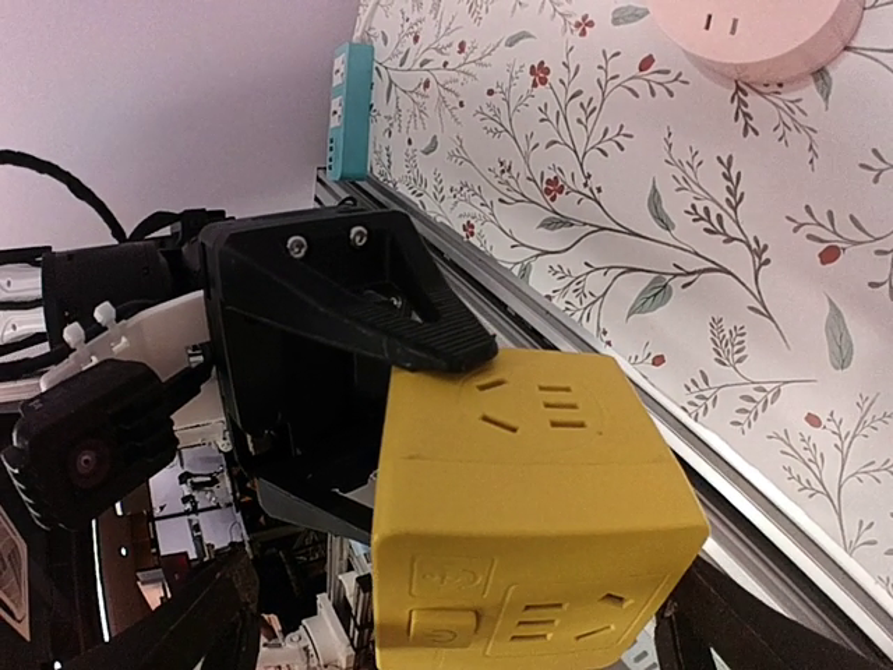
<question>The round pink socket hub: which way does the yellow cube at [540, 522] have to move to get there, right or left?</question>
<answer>right</answer>
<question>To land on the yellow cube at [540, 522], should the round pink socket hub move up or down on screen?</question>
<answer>down</answer>
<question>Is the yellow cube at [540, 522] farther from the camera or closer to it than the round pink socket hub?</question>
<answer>closer</answer>
